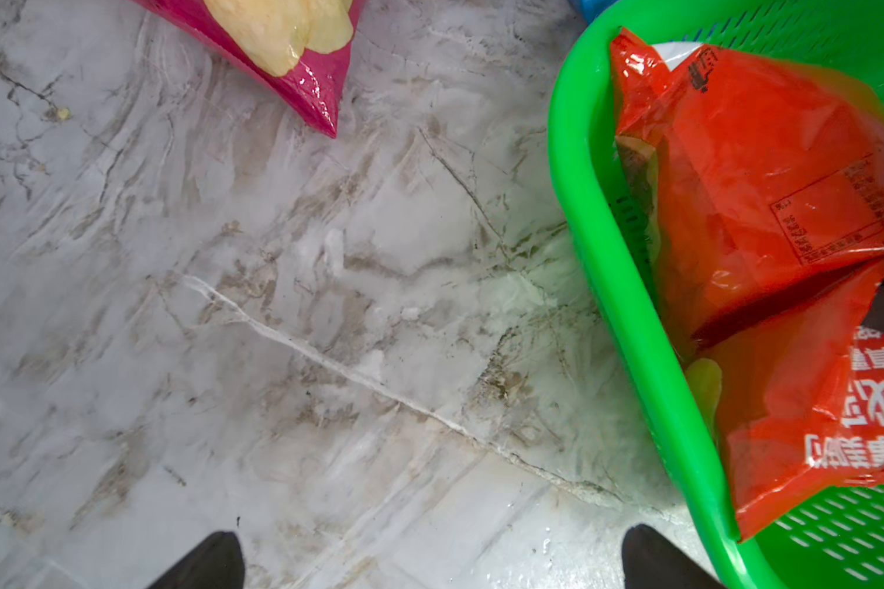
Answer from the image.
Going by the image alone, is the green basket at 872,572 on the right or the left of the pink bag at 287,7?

Right.

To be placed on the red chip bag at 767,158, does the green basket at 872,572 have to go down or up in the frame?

Up.

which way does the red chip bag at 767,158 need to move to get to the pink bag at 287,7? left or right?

Left.

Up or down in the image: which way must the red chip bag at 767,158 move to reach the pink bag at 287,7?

Up.

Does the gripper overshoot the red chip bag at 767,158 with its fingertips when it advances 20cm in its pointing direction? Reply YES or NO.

YES.

